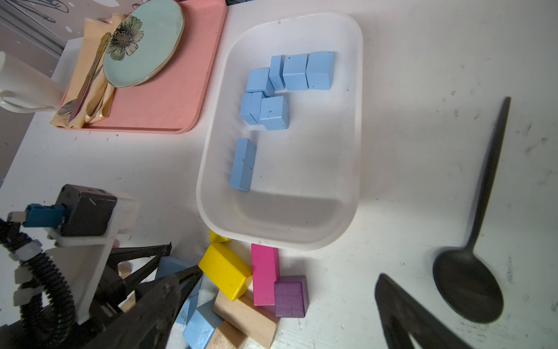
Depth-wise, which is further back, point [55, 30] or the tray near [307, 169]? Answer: point [55, 30]
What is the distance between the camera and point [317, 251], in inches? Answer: about 8.8 inches
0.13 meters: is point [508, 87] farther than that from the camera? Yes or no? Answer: yes
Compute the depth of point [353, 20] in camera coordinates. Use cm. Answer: about 21.0 centimeters
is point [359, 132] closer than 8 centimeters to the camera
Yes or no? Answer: no
